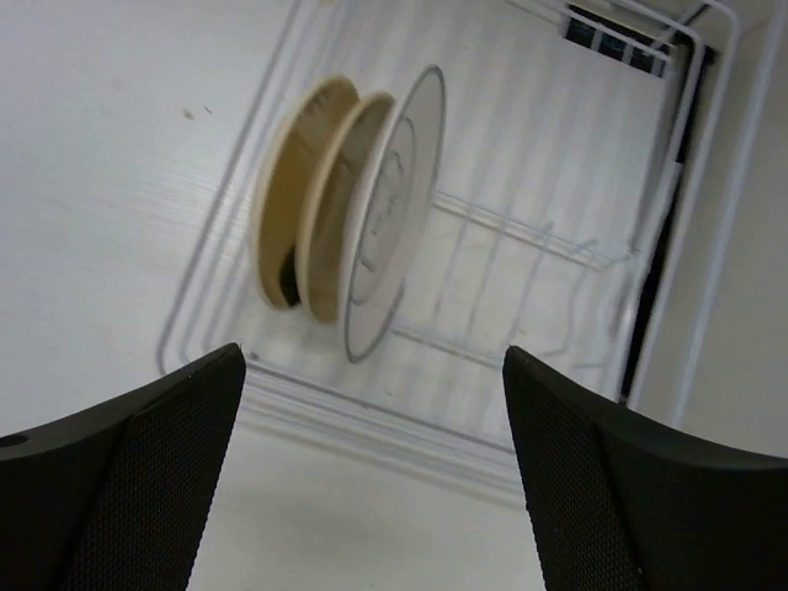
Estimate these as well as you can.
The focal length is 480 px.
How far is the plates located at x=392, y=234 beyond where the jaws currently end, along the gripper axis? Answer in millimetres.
About 160 mm
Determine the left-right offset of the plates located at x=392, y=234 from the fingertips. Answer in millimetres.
Right: 4 mm
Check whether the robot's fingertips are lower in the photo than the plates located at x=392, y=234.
Yes
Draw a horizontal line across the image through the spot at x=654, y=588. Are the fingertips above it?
Yes
